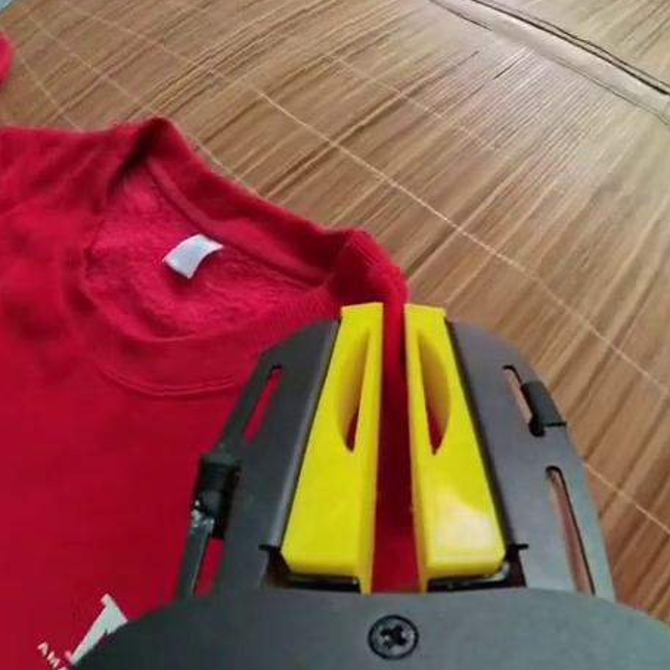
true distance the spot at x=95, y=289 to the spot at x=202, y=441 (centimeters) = 11.0
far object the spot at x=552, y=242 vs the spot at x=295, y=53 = spot at x=295, y=53
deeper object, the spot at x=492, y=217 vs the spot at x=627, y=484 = spot at x=492, y=217
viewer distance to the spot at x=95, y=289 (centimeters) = 21.5
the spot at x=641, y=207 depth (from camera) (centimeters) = 19.2
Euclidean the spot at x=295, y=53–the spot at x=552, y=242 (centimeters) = 23.9
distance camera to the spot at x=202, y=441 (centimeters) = 17.8
